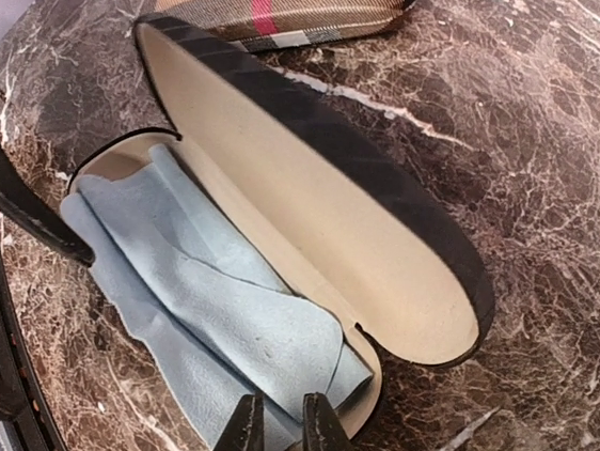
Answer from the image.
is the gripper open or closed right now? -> slightly open
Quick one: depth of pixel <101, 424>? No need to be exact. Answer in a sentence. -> The depth of pixel <101, 424> is 142 millimeters.
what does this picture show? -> an open dark glasses case with a light blue cloth inside, sitting on a brown marbled surface.
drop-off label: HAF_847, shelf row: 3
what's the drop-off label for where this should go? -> the drop-off label is HAF_847.
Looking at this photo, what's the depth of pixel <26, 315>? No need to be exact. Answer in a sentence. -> Pixel <26, 315> is at a depth of 175 millimeters.
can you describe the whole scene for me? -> a dark hard case with a beige lining lies open on a brown marbled surface, with a folded light blue cloth in it. part of a plaid item shows at the top, and some dark curved objects are at the left edge. two dark gripper tips poke in at the bottom.
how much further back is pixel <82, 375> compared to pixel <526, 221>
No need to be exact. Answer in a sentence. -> In this image, pixel <82, 375> is behind pixel <526, 221> by roughly 34 millimeters.
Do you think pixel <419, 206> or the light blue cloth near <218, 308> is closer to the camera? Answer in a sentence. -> Of the two, pixel <419, 206> and the light blue cloth near <218, 308>, the one nearest the camera is pixel <419, 206>.
